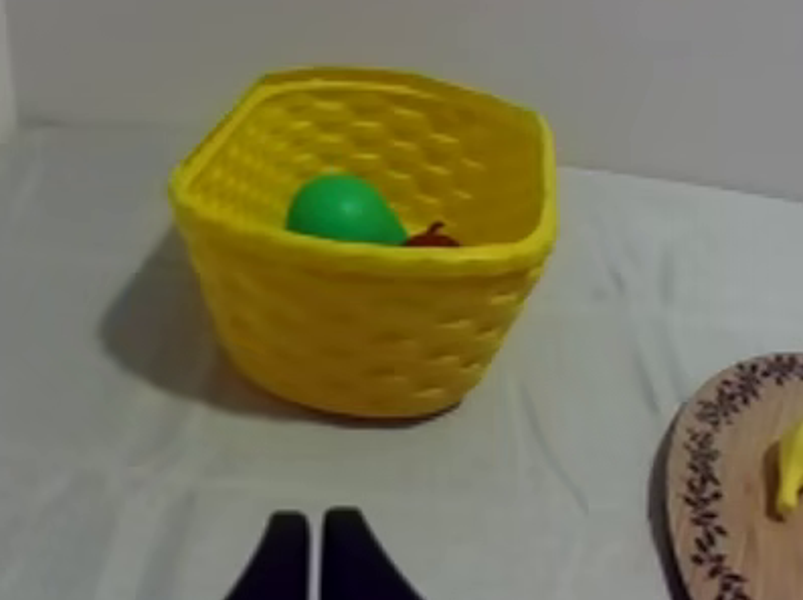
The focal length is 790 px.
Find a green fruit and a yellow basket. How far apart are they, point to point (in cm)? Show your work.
Green fruit: at (336, 211), depth ≈ 43.2 cm
Yellow basket: at (361, 326), depth ≈ 34.4 cm
Gap across the image ≈ 6.5 cm
Depth gap = 43.2 - 34.4 = 8.8 cm
Distance = √(gap across the image² + depth gap²) = √(6.5² + 8.8²) = 10.9 cm
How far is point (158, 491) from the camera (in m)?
0.355
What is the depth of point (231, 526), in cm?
33.8
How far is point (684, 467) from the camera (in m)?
0.351
